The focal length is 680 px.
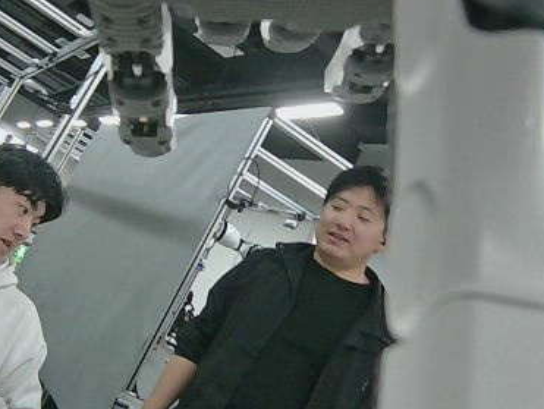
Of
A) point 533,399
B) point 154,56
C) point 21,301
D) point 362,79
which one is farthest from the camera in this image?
point 21,301

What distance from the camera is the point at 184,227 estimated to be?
2.66 metres

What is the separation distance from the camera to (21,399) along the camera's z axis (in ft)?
4.41

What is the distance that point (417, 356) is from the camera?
0.258ft

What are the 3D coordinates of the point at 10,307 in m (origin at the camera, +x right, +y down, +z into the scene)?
(-0.532, 0.210, 1.357)

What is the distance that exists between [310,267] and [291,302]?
10.9cm

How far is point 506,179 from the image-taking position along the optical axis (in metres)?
0.08

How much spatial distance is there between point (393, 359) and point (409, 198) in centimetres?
1.9

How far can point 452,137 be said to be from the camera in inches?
3.07

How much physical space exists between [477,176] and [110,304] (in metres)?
2.83

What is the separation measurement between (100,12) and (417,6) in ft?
0.24

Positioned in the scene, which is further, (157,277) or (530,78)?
(157,277)

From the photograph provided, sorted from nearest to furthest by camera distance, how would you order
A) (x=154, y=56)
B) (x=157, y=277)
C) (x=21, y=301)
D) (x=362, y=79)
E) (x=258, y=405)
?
1. (x=154, y=56)
2. (x=362, y=79)
3. (x=21, y=301)
4. (x=258, y=405)
5. (x=157, y=277)

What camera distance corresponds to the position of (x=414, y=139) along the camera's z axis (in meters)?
0.08

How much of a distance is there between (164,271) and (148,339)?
0.28m

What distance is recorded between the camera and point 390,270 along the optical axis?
8.4cm

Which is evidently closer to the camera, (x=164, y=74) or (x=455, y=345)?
(x=455, y=345)

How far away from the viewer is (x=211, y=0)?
0.11m

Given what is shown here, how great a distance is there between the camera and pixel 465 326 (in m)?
0.07

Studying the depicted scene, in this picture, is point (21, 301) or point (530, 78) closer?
point (530, 78)

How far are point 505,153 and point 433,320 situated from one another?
0.79 inches

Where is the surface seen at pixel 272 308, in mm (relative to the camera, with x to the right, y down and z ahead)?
(-1, 258, 1696)

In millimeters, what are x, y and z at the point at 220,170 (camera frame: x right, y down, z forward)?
(-204, -134, 2672)
